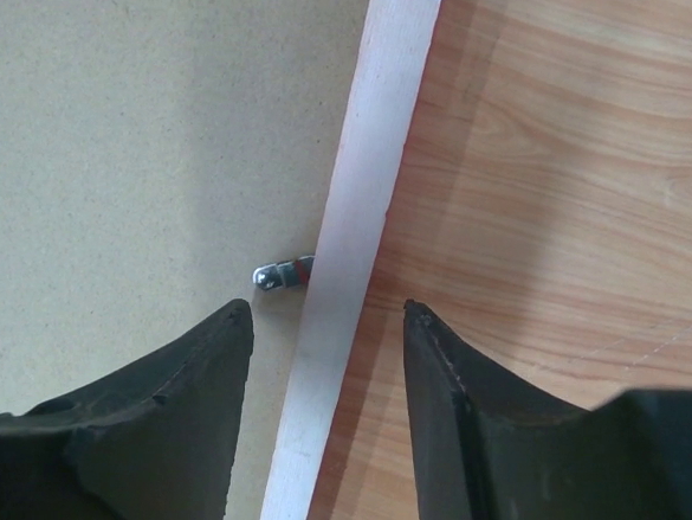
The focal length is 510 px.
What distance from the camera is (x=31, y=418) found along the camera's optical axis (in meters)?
0.066

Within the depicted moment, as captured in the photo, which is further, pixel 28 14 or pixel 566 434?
pixel 28 14

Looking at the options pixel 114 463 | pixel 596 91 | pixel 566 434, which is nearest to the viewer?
pixel 566 434

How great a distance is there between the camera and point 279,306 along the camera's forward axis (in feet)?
0.520

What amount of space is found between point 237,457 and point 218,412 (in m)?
0.082

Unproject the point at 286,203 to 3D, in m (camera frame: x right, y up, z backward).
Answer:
(-0.017, 0.017, -0.147)

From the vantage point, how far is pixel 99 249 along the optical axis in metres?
0.161

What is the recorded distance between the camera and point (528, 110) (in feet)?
0.435

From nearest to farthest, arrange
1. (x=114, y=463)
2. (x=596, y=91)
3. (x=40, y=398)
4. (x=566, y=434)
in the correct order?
(x=566, y=434) → (x=114, y=463) → (x=596, y=91) → (x=40, y=398)

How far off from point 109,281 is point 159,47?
7.5cm

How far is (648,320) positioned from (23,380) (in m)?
0.212

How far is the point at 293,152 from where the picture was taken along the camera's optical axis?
0.467 feet

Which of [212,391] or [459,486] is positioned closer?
[459,486]

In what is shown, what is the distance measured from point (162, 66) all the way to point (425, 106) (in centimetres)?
7.4

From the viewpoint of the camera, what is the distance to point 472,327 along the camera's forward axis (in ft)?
0.511

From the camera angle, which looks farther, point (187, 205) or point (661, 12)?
point (187, 205)

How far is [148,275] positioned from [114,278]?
12mm

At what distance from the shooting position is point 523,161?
5.39 inches

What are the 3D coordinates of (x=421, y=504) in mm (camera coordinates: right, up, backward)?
(16, -50, -105)

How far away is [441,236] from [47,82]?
0.408 feet

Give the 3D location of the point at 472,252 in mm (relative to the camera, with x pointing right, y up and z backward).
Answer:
(37, 2, -148)

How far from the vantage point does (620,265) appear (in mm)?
142

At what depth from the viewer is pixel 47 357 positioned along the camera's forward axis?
0.180 m
